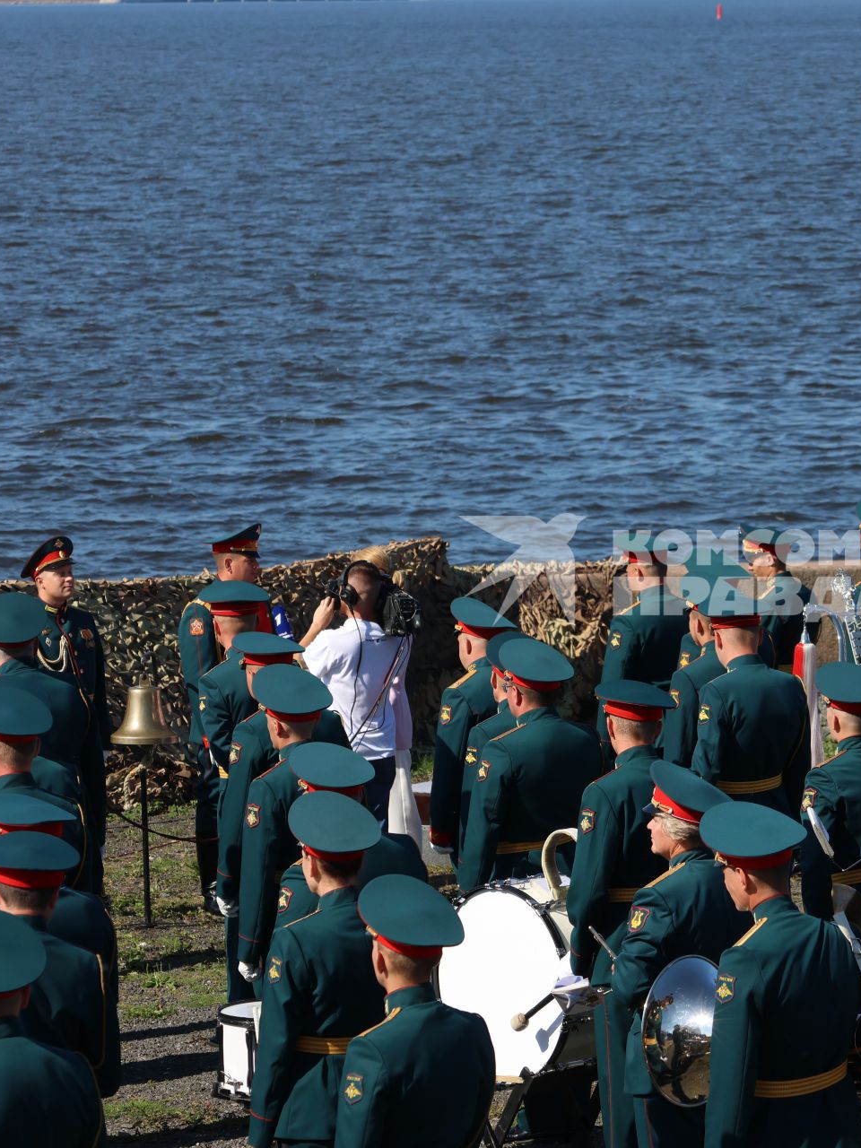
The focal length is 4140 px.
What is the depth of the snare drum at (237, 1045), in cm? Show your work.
Endpoints: (240, 1002), (230, 1099)
Physical size ≈ 33.8 cm
Apparent size = √((240 − 230)² + (1099 − 1002)²) = 98 px
Distance from the camera = focal length × physical size / apparent size = 4140 × 33.8 / 98 = 1427.9 cm
